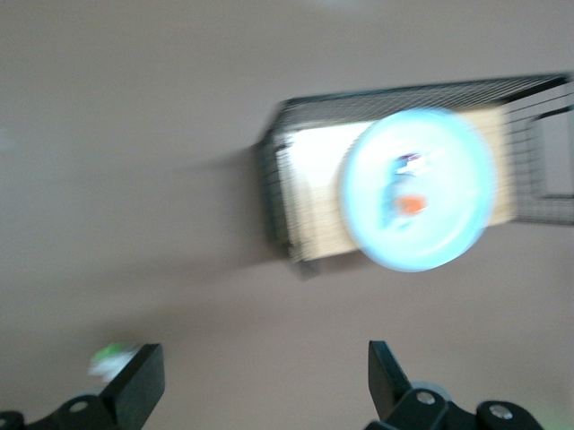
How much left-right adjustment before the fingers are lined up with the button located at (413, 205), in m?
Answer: Right 0.153 m.
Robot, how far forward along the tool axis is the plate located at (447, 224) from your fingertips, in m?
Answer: Around 0.257 m.
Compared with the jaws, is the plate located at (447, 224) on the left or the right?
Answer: Right.
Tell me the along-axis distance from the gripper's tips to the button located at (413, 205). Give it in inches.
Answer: Around 9.7 in.
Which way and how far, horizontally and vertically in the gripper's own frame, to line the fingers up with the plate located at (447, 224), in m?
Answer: Right 0.200 m / up 0.033 m.
